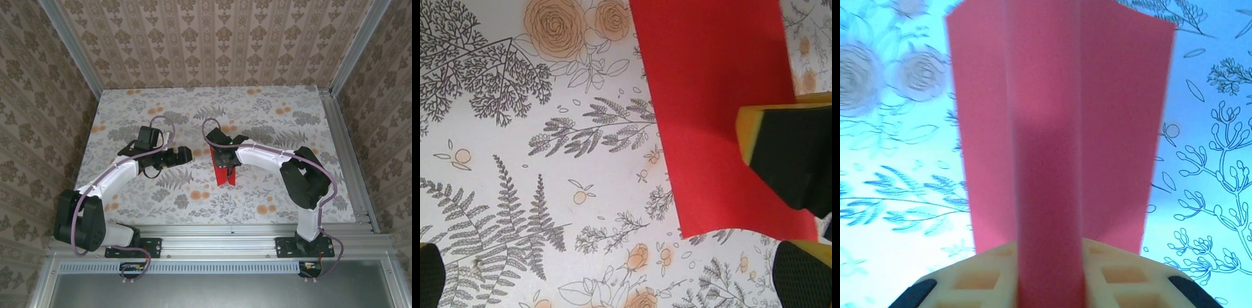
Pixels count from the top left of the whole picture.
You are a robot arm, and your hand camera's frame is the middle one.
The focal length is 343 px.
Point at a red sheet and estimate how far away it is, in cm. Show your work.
Position in the image: (711, 78)
Edges: (655, 110), (792, 83)
Apparent size = √((792 − 655)² + (110 − 83)²) = 140 px
True size ≈ 8.8 cm
Depth = focal length × true size ÷ apparent size = 343 × 8.8 ÷ 140 = 21.6 cm
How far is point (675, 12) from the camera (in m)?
0.232
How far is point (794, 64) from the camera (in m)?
0.347
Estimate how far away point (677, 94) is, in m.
0.243
